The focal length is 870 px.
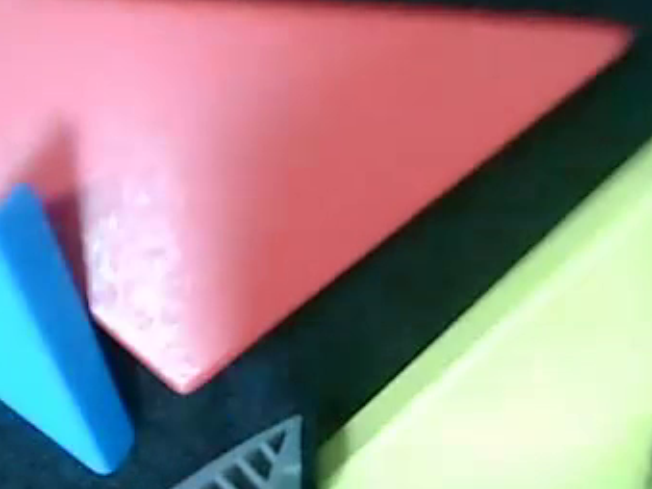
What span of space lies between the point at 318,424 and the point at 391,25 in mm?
57

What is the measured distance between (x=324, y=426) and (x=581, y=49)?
6.2cm

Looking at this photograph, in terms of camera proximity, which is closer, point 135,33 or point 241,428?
point 135,33

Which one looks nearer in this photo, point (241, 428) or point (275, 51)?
point (275, 51)

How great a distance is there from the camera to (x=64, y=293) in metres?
0.106

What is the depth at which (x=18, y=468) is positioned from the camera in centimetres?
12.9

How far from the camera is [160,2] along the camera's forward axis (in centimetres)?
9.6

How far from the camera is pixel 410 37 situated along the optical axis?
96 mm

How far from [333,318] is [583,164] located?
38 mm

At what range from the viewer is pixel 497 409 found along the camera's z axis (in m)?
0.109

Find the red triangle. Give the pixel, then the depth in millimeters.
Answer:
(247, 110), 99 millimeters

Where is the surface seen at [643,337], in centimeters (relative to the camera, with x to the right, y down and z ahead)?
(3.9, 1.1, 10.5)

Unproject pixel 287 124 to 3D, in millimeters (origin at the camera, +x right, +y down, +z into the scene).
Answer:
(-4, -13, 100)

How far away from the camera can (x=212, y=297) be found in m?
0.109

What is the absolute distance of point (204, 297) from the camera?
0.109 metres

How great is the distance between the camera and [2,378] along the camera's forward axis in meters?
0.111
